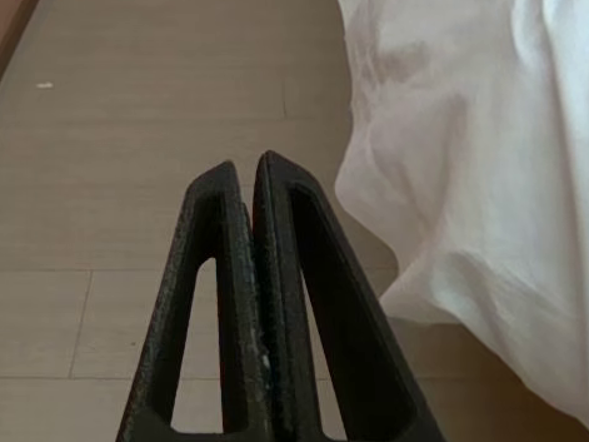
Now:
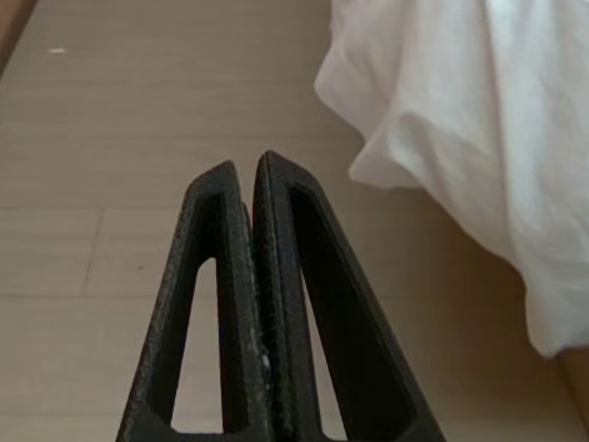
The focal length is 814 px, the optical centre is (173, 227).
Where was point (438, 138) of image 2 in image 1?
[498, 286]
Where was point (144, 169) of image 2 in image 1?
[138, 224]
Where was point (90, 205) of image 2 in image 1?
[78, 267]
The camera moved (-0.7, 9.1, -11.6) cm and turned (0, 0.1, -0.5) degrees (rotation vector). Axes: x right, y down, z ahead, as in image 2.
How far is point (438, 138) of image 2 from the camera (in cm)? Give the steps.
In image 1: (498, 286)
Lens distortion: small
With the camera's turn undone = (498, 286) rotated by (0, -0.1, 0.5) degrees = (496, 289)
Shift in y = 289 - 138 = 151 px
Pixels from centre = 289 - 227 = 62 px
Depth = (focal length · move down - pixels from centre · move ahead) / shift = (814 · 9.1 - 62 · (-11.6)) / 151 = (7407.4 - (-719.2)) / 151 = 8126.6 / 151 = 53.8 cm
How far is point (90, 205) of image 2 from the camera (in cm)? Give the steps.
In image 1: (78, 267)
Lens distortion: small
With the camera's turn undone = (78, 267) rotated by (0, -0.1, 0.5) degrees = (76, 266)
Shift in y = 266 - 205 = 61 px
Pixels from centre = 266 - 227 = 39 px
Depth = (focal length · move down - pixels from centre · move ahead) / shift = (814 · 9.1 - 39 · (-11.6)) / 61 = (7407.4 - (-452.4)) / 61 = 7859.8 / 61 = 128.8 cm
